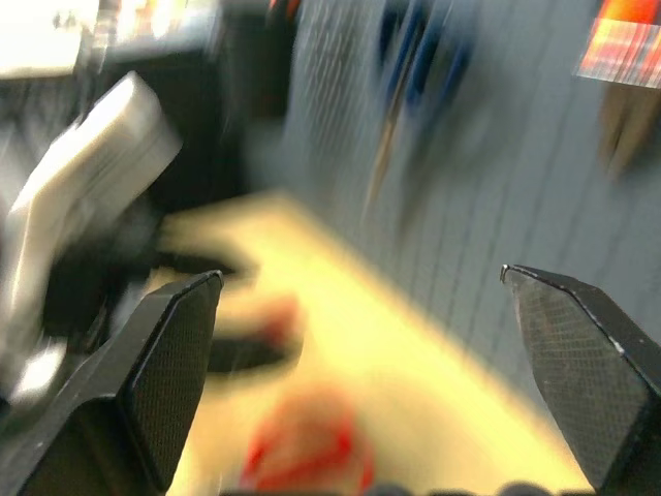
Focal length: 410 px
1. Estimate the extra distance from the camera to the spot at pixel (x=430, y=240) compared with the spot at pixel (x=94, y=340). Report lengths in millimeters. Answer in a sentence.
The range offset of the spot at pixel (x=430, y=240) beyond the spot at pixel (x=94, y=340) is 192 millimeters.
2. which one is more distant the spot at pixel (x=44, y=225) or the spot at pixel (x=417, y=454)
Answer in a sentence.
Of the spot at pixel (x=44, y=225) and the spot at pixel (x=417, y=454), the one farther from the camera is the spot at pixel (x=417, y=454).
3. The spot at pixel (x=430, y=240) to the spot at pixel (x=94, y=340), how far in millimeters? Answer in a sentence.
The segment joining the spot at pixel (x=430, y=240) and the spot at pixel (x=94, y=340) has a length of 269 millimeters.
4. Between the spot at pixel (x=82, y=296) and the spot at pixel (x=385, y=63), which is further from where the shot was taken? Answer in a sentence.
Of the spot at pixel (x=385, y=63) and the spot at pixel (x=82, y=296), the one sitting further away is the spot at pixel (x=385, y=63).
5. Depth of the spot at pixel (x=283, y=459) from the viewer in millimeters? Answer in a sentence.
Seen from the camera, the spot at pixel (x=283, y=459) lies at a depth of 279 millimeters.
